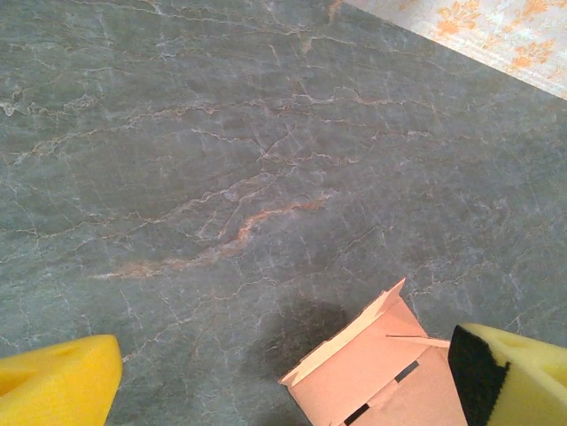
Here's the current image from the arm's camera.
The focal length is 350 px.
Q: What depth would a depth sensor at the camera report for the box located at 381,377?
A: 9.2 inches
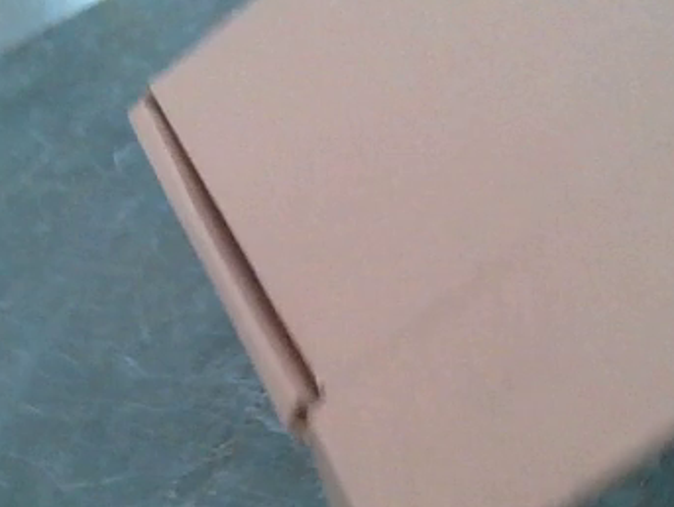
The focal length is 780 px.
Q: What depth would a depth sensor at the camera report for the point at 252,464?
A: 9.9 inches
